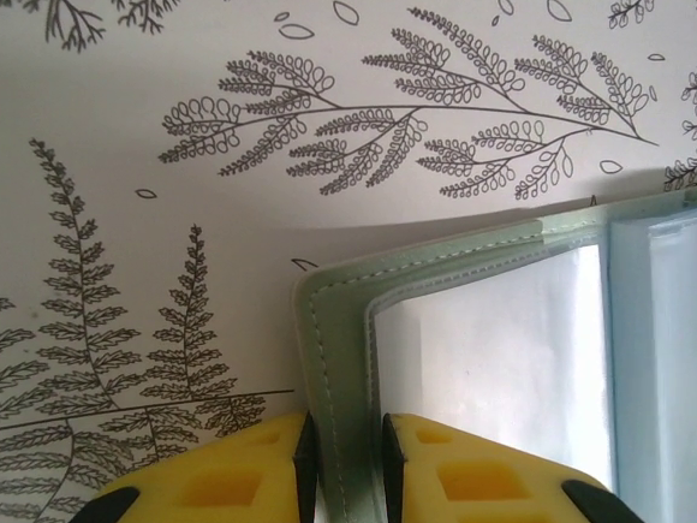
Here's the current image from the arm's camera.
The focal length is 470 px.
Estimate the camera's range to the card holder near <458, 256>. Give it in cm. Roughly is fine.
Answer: Approximately 10 cm.
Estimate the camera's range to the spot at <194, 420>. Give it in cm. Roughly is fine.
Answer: Approximately 9 cm.
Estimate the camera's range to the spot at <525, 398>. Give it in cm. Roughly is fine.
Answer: Approximately 11 cm.
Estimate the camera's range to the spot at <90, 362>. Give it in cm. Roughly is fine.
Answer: Approximately 8 cm.
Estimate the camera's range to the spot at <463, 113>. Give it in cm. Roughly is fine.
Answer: Approximately 10 cm.
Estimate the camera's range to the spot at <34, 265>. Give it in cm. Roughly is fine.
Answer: Approximately 8 cm.
